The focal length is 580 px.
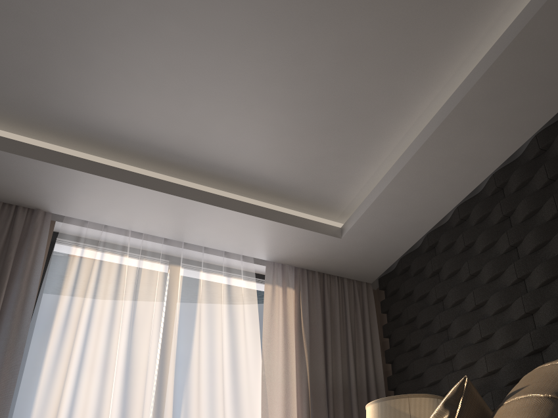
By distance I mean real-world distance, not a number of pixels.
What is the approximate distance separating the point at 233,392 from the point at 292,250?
1.05 metres

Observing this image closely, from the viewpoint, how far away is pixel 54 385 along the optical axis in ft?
11.1

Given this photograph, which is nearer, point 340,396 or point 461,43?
point 461,43

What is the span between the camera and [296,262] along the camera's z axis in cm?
444

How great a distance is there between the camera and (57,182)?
354cm

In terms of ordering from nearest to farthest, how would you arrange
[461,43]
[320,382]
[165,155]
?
[461,43] < [165,155] < [320,382]

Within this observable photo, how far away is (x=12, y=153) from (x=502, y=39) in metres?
2.61

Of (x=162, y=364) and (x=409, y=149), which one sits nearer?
(x=409, y=149)

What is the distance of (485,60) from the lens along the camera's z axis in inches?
106

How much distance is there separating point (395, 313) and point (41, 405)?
2.35 m

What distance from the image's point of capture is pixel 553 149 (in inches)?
116

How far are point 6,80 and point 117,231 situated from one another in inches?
49.3

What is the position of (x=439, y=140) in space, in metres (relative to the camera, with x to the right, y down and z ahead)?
(0.89, -0.38, 3.13)

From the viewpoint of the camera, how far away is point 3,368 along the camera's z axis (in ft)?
10.7

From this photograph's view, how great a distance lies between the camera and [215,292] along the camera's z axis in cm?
411

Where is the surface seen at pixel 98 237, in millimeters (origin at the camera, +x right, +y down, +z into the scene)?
(-1148, 180, 3917)

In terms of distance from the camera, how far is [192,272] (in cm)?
411

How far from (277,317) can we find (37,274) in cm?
156

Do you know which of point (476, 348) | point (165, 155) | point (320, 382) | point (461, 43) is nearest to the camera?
point (461, 43)

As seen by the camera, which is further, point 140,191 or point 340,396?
point 340,396

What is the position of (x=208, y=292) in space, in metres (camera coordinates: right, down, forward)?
(-0.48, 0.58, 4.12)

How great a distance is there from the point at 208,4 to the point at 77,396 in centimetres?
226

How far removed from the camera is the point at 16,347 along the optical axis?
11.1 feet
